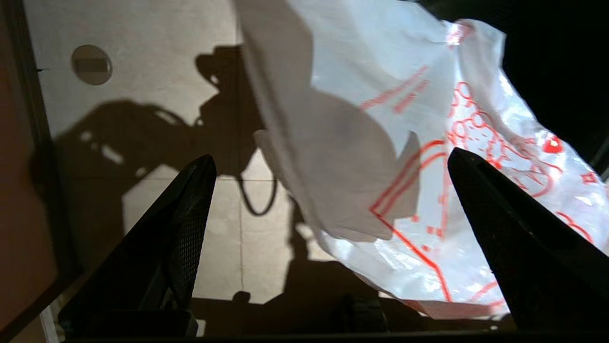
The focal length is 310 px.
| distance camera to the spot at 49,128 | 49.3 cm. |
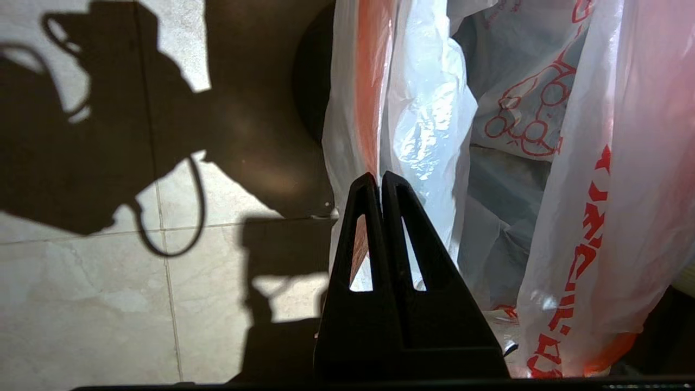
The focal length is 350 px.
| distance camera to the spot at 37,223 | 35.4 cm. |
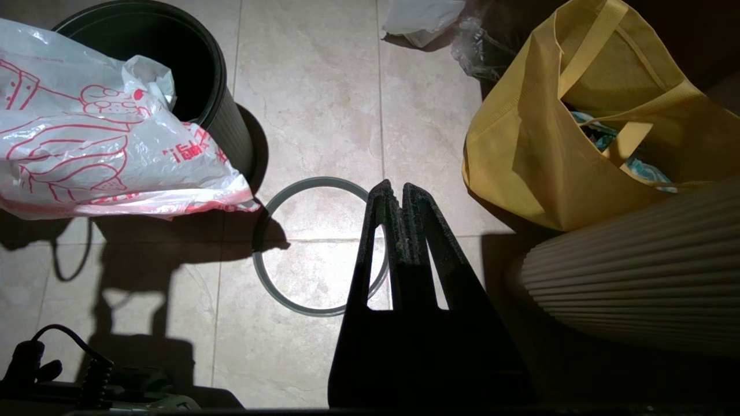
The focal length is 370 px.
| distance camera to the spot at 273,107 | 76.2 cm. |
